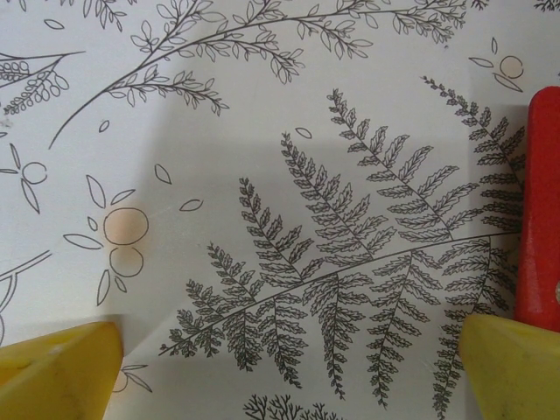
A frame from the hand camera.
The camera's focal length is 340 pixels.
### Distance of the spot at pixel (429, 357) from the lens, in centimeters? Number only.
9.9

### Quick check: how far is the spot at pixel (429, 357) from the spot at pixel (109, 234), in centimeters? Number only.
9.9

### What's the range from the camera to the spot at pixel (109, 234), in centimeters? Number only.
9.7

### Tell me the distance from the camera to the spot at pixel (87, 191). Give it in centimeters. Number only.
9.7

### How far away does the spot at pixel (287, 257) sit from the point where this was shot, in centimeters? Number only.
9.9

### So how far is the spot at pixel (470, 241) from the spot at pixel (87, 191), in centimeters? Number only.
11.3

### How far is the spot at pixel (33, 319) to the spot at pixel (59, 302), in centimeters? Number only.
0.9

